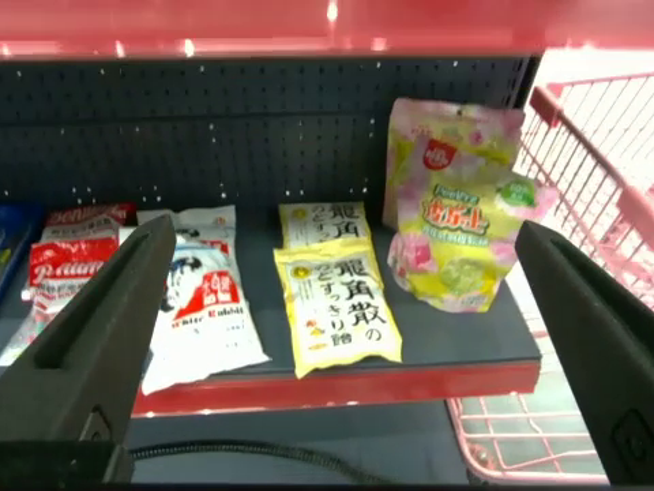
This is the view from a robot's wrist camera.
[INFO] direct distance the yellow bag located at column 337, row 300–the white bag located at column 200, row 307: 16 cm
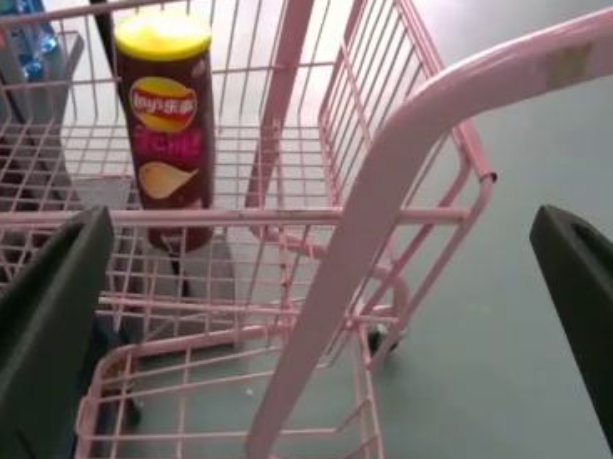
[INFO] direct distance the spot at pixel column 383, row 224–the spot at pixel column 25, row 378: 23 cm
